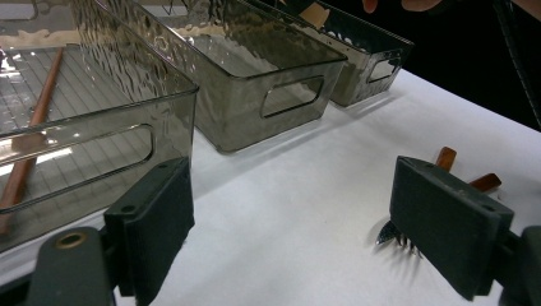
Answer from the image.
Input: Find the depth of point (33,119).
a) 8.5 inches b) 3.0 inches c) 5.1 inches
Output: a) 8.5 inches
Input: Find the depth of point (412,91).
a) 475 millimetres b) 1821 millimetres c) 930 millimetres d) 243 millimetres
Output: a) 475 millimetres
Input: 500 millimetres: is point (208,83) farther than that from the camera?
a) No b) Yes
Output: a) No
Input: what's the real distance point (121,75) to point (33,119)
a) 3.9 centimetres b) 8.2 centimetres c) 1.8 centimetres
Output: b) 8.2 centimetres
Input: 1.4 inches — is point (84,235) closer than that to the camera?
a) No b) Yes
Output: a) No
